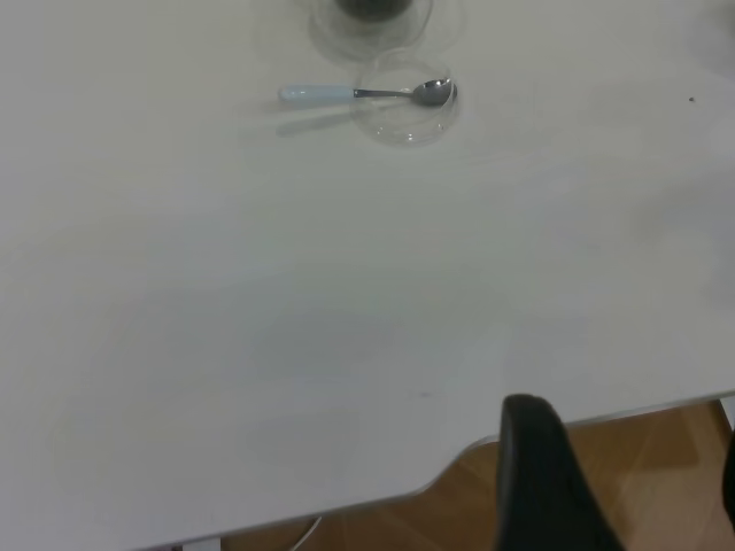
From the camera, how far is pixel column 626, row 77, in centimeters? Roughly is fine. 61 cm
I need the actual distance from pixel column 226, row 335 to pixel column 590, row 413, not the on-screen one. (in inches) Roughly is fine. 10 in
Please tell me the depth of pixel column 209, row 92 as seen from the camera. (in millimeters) 589 mm
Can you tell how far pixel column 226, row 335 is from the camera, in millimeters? 503 mm
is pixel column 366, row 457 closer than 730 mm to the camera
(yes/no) yes
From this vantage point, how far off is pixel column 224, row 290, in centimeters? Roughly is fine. 52 cm
